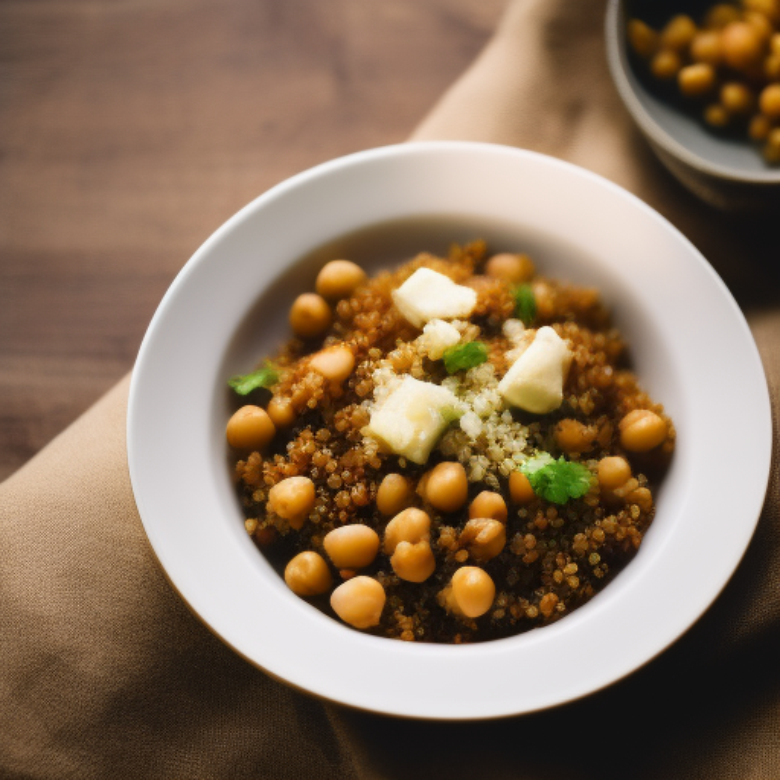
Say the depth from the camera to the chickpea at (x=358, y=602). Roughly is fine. 30 centimeters
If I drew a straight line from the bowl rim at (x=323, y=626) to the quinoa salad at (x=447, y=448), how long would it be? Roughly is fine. 6 centimeters
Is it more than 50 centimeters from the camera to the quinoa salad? no
